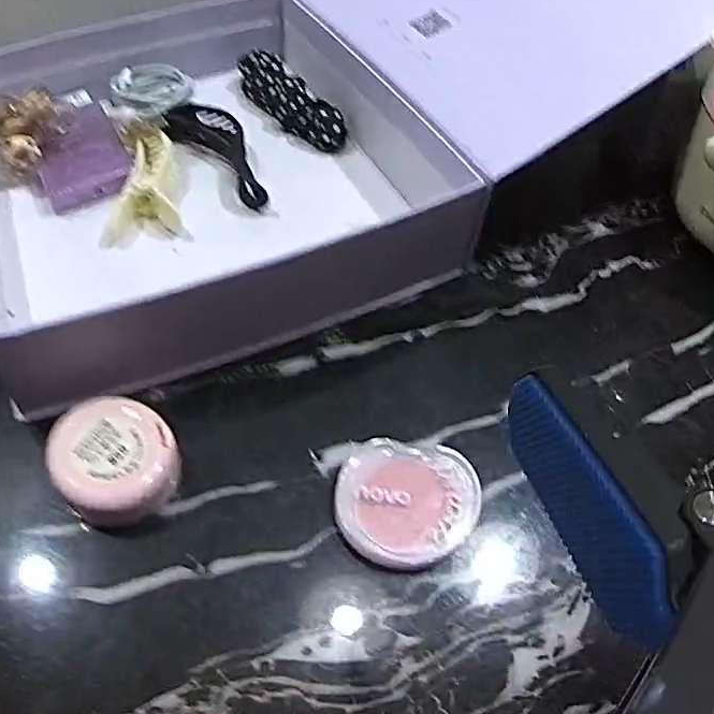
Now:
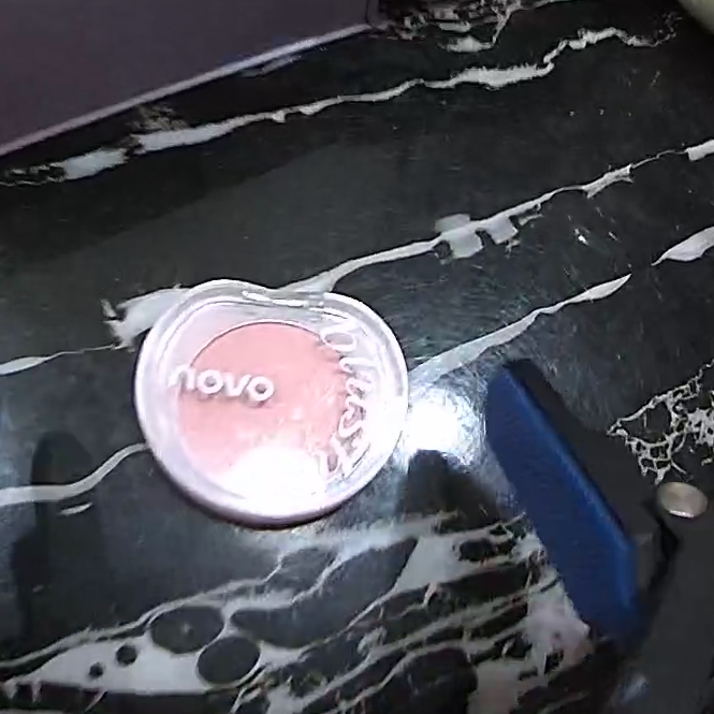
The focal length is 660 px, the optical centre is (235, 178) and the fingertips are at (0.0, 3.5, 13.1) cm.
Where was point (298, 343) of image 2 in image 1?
[423, 474]
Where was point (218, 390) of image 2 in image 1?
[380, 498]
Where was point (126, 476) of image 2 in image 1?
[325, 546]
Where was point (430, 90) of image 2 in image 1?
[502, 317]
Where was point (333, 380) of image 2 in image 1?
[441, 494]
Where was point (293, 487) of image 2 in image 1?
[419, 549]
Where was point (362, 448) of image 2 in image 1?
[456, 529]
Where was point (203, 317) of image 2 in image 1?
[371, 458]
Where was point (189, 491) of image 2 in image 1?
[364, 551]
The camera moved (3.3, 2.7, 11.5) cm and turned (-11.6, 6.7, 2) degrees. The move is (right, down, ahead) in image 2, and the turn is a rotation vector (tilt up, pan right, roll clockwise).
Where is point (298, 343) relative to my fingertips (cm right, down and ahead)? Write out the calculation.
Match in image 1: (423, 474)
Lens distortion: too large to triangulate
Estimated depth ≈ 13.3 cm
Right of the camera = (x - centre x) * depth / focal length = (298 - 235) * 13.3 / 660 = 1.3 cm
Down from the camera = (y - centre y) * depth / focal length = (343 - 178) * 13.3 / 660 = 3.3 cm
From the fingertips = (right, down, depth) - fingertips = (1.3, 3.3, 13.3) - (0.0, 3.5, 13.1) = (1.3, -0.2, 0.2) cm
Between the fingers? yes
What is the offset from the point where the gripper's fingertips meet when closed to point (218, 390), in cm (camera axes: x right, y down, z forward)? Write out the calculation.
Match in image 1: (380, 498)
Lens distortion: too large to triangulate
Estimated depth ≈ 12.6 cm
Right of the camera ≈ -0.3 cm
Down from the camera ≈ 4.2 cm
From the fingertips = (right, down, depth) - fingertips = (-0.3, 4.2, 12.6) - (0.0, 3.5, 13.1) = (-0.3, 0.7, -0.5) cm
Between the fingers? yes
